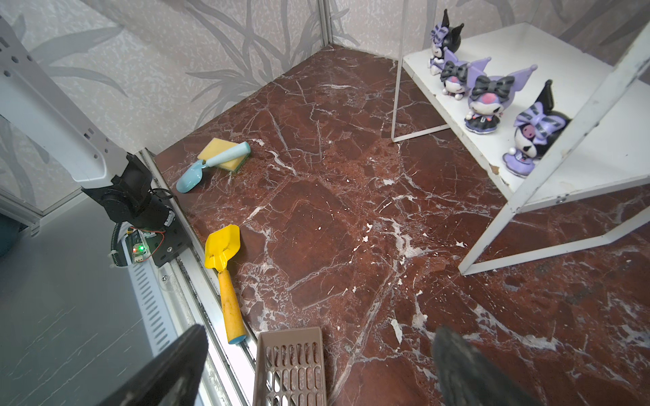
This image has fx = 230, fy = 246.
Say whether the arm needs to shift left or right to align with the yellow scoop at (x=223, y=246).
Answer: left
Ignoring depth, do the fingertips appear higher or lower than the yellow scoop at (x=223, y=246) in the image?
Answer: lower
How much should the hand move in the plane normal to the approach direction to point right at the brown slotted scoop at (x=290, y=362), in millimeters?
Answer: 32 left; 226 down
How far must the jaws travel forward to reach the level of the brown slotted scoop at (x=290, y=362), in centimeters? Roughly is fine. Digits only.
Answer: 12
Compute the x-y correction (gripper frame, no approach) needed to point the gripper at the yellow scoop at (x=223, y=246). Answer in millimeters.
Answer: 158 left; 154 down
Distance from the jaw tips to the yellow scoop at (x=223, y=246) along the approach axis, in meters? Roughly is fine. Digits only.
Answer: 0.27
